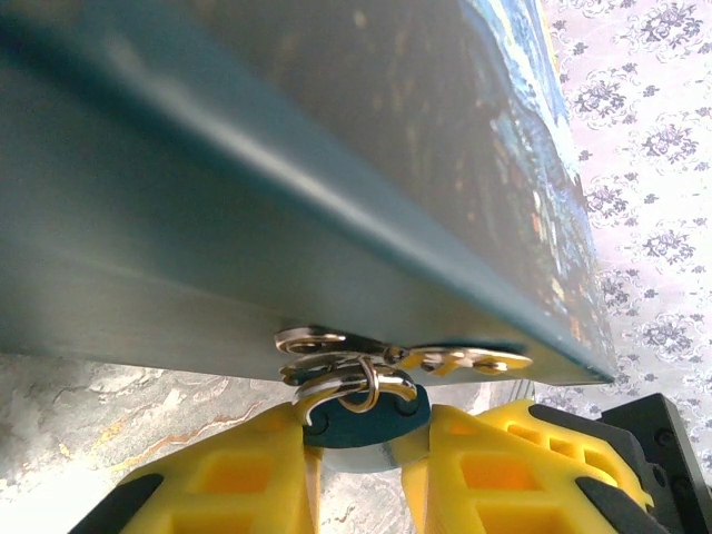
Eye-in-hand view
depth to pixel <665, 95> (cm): 45
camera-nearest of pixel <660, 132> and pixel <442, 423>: pixel <442, 423>
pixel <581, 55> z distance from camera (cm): 48
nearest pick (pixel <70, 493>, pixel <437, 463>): pixel <437, 463>
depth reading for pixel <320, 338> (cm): 7
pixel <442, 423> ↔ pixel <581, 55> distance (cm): 53
